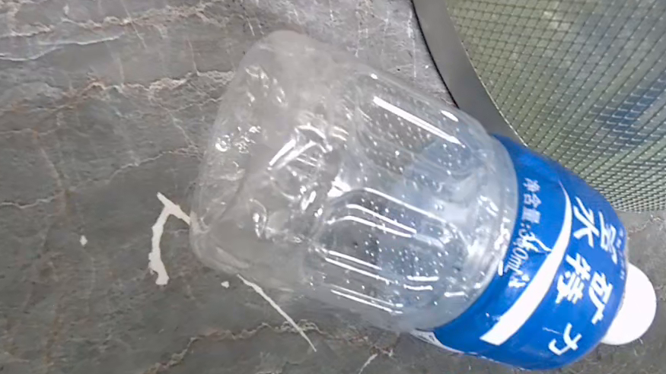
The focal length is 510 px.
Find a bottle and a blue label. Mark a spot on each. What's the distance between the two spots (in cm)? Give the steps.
Bottle: pixel (363, 202), depth ≈ 13.2 cm
Blue label: pixel (540, 316), depth ≈ 13.9 cm
Difference across the image ≈ 5.8 cm
Depth difference = 13.9 - 13.2 = 0.7 cm
Straight-line distance = √(difference across the image² + depth difference²) = √(5.8² + 0.7²) = 5.8 cm
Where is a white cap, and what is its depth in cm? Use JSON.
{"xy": [637, 313], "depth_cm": 17.5}
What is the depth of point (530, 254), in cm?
13.6
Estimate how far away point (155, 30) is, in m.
0.165
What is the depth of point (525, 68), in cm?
19.2
